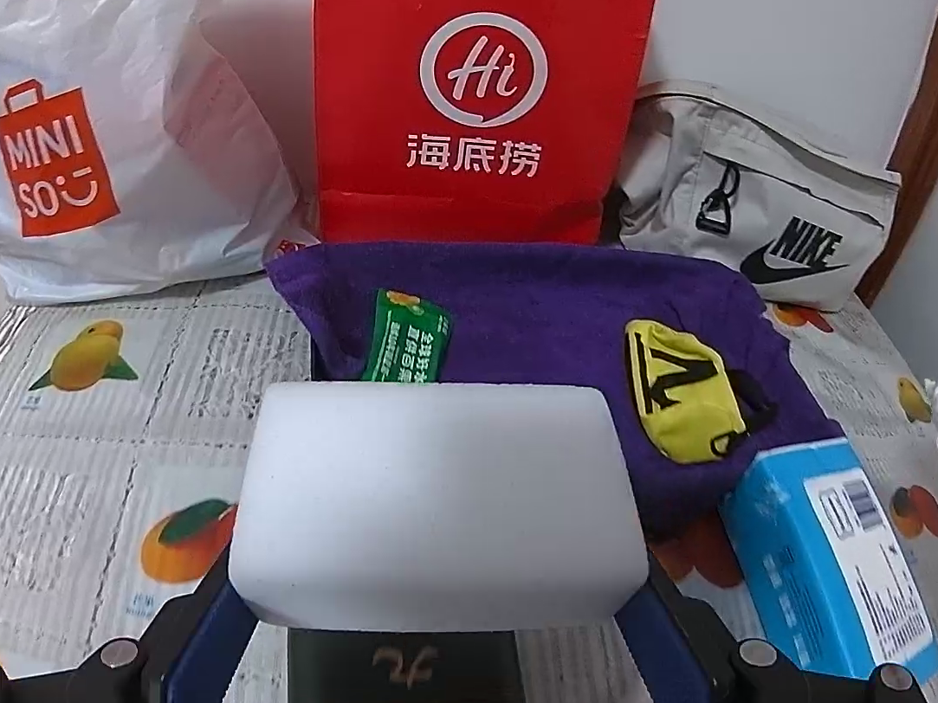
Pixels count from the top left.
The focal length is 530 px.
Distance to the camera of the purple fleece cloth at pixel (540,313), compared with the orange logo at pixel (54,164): farther.
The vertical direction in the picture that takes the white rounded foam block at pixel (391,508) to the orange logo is up.
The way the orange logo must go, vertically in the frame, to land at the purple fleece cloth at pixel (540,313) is down.
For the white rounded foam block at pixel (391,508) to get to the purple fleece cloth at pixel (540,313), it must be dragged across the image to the right.
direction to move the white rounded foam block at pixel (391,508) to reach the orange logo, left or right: left
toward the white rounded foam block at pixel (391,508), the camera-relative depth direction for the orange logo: closer
